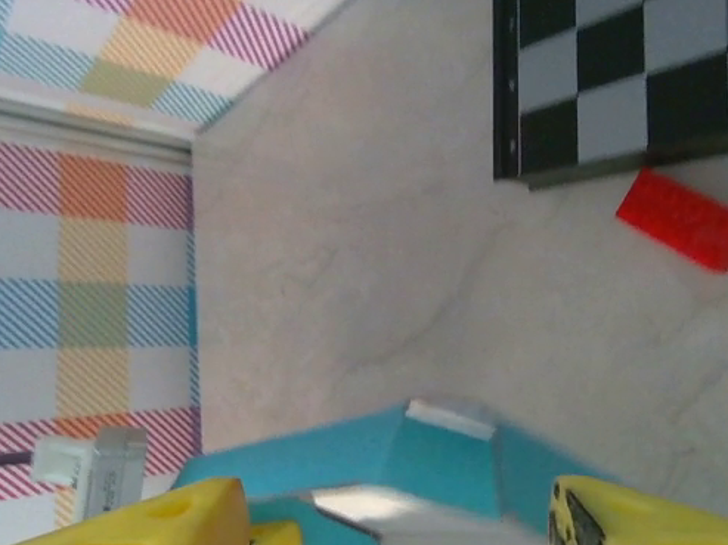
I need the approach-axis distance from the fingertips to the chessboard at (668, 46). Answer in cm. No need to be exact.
It's 25 cm.
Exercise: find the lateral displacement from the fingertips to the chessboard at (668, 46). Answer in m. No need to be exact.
Best guess: 0.14 m to the right.
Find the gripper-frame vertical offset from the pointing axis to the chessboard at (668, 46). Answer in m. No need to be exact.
It's 0.05 m up in the gripper's frame.
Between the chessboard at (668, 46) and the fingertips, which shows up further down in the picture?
The fingertips are further down in the picture.
